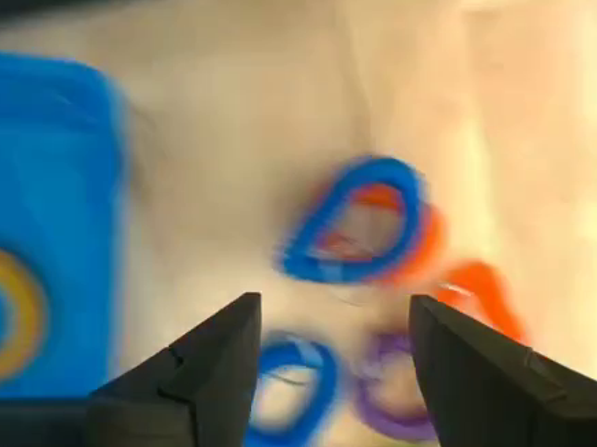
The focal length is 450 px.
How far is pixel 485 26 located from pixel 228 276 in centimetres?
14.0

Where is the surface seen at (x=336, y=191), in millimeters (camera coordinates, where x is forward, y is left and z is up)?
(157, -14, 11)

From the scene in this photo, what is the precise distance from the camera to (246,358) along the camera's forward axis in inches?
3.30

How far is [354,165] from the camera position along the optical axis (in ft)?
0.521

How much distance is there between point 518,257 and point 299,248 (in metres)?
0.100

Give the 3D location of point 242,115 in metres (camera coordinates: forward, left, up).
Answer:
(0.167, 0.021, 0.040)

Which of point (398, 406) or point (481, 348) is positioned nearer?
point (481, 348)

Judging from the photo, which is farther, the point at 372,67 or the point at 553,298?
the point at 553,298

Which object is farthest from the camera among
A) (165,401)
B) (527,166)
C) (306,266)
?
(527,166)

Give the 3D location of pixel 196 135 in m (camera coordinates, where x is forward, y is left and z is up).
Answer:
(0.166, 0.037, 0.033)

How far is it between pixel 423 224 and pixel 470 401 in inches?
3.89

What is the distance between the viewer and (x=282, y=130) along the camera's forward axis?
0.556 ft

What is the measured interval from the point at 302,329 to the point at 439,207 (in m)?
0.076

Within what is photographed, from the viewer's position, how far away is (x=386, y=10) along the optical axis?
0.167m

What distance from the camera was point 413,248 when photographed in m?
0.170

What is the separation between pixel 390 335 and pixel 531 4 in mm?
144

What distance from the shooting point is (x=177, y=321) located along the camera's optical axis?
176 mm

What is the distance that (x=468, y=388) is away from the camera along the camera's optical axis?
0.246ft

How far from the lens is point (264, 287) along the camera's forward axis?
0.586ft

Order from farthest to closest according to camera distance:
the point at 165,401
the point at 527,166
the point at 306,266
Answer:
the point at 527,166 → the point at 306,266 → the point at 165,401

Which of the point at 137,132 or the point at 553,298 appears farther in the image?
the point at 553,298

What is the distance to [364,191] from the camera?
16.9 cm

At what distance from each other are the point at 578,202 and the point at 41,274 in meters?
0.220
